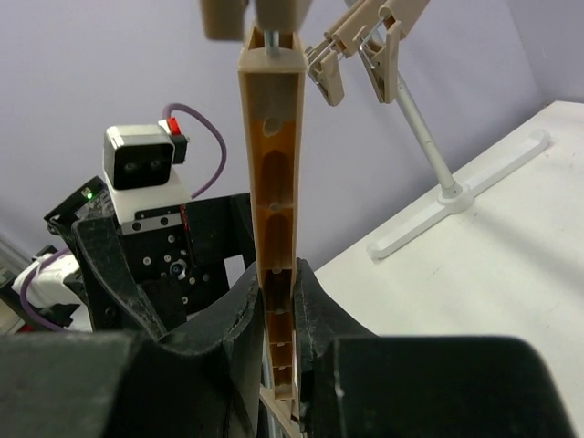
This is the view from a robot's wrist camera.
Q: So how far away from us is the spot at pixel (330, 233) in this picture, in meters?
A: 0.789 meters
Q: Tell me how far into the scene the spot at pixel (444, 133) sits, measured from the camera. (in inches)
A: 29.0 inches
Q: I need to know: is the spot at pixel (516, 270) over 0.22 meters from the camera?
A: yep
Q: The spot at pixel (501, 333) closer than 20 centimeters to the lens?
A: nope
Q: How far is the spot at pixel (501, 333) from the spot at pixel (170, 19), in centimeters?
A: 67.5 centimeters
